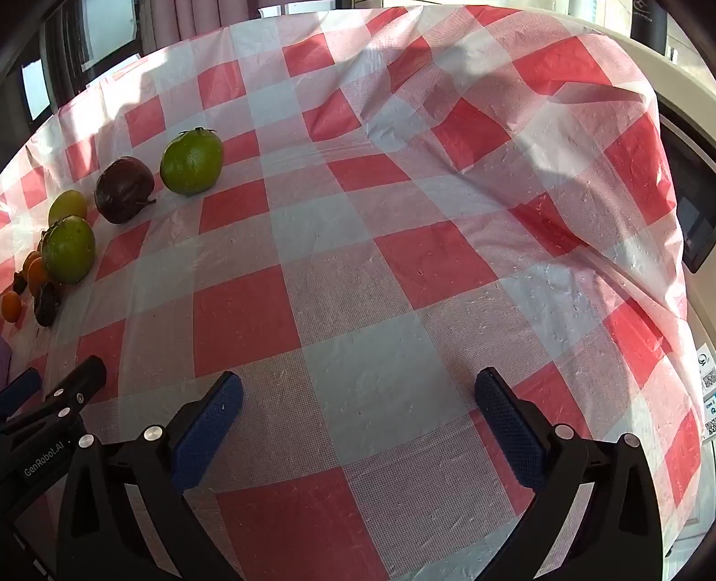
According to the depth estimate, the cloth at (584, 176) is 0.125 m from the camera.
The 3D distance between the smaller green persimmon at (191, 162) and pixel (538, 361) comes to 0.269 m.
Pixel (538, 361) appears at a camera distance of 0.112 m.
